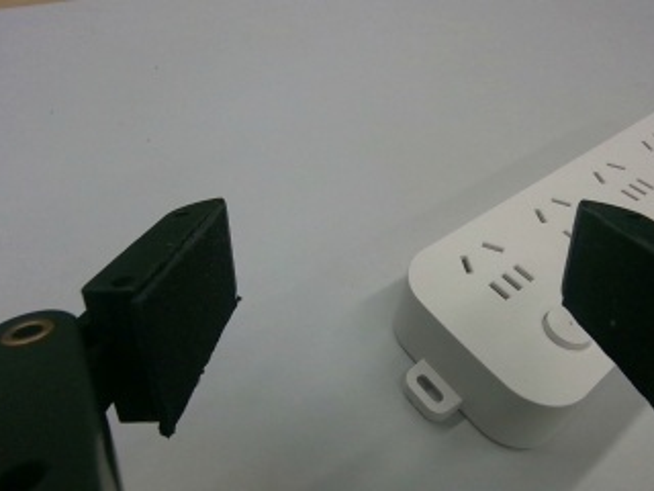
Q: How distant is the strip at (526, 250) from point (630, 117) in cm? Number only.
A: 19.5
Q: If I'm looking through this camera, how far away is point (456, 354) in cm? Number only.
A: 13.5
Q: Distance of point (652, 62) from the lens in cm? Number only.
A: 33.3
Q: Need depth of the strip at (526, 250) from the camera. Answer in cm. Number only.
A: 15.5
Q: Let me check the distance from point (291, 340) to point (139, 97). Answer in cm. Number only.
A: 21.0
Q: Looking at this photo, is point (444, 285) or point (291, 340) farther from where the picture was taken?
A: point (291, 340)
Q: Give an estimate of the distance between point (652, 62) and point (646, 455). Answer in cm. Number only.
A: 33.4
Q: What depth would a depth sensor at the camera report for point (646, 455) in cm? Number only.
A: 13.4
